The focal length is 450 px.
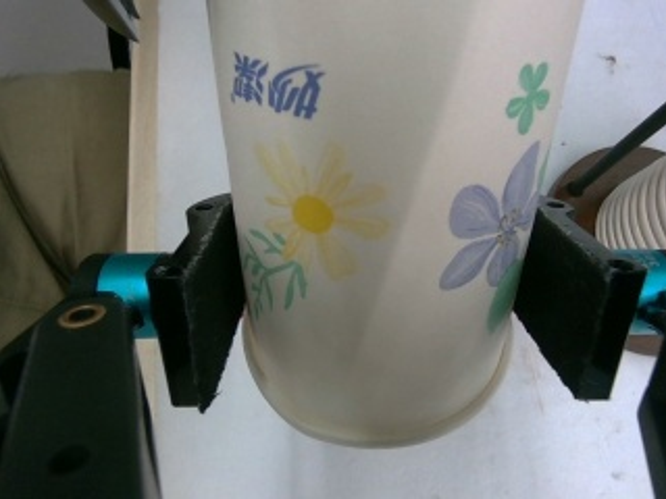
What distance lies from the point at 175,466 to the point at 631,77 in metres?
0.316

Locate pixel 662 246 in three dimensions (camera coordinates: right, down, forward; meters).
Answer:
(0.130, -0.001, 0.175)

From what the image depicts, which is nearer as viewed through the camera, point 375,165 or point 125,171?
point 375,165

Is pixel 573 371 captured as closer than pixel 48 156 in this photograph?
Yes

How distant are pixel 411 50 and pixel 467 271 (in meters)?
0.038

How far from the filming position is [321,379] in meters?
0.089

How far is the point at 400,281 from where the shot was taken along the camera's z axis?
0.075 metres

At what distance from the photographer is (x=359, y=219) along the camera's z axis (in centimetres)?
7.0

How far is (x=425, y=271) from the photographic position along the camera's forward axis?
75 mm

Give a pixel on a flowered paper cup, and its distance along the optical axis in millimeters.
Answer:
(381, 208), 69 millimeters

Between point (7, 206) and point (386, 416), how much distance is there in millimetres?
308

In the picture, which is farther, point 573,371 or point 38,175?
point 38,175

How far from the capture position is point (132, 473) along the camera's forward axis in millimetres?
46

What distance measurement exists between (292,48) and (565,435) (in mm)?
205

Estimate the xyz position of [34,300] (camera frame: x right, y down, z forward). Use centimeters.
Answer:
(-19.1, 3.3, 29.1)

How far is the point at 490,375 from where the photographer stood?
0.324 feet

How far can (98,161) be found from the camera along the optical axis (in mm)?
325

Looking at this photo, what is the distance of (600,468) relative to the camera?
0.194 meters
